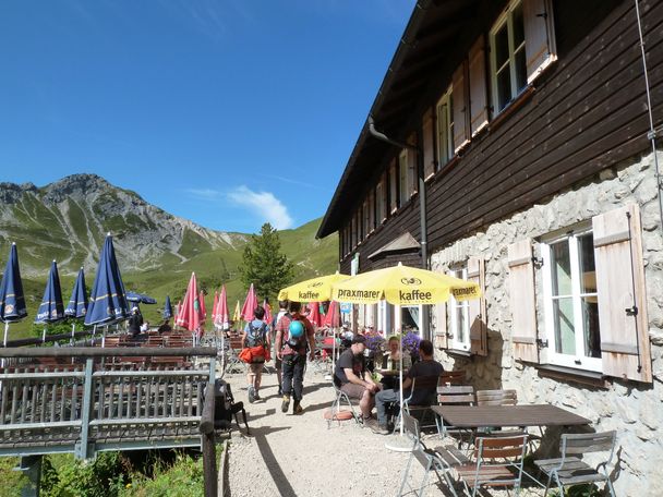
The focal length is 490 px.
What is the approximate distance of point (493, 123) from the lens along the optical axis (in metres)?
6.65

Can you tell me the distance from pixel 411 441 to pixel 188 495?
266 centimetres

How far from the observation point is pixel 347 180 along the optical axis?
15.9 m

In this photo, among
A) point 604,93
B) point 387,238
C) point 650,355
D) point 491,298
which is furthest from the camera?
point 387,238

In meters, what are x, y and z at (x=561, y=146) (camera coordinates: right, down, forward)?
(2.41, -1.07, 5.11)

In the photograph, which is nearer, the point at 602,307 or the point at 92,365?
the point at 602,307

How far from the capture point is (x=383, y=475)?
4855 mm

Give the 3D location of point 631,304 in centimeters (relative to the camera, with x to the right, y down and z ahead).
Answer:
(237, 44, 384)

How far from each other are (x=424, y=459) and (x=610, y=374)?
171 centimetres

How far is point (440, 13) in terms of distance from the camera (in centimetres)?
719

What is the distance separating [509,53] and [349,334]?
917 centimetres

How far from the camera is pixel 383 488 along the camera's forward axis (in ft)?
14.9

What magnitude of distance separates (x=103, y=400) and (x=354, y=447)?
2945 millimetres

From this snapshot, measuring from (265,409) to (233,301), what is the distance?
64.4 m

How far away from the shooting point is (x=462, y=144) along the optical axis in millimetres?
7738

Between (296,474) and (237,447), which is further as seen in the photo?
(237,447)

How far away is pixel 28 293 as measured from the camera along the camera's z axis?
78438 mm

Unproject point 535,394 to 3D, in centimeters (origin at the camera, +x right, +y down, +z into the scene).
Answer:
(227, 161, 539)

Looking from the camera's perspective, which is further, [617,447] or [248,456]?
[248,456]

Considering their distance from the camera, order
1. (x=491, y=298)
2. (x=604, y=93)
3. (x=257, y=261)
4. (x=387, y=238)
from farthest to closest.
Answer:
(x=257, y=261) > (x=387, y=238) > (x=491, y=298) > (x=604, y=93)

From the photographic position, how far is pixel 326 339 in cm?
1445

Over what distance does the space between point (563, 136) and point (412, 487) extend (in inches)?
151

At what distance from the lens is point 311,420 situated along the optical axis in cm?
734
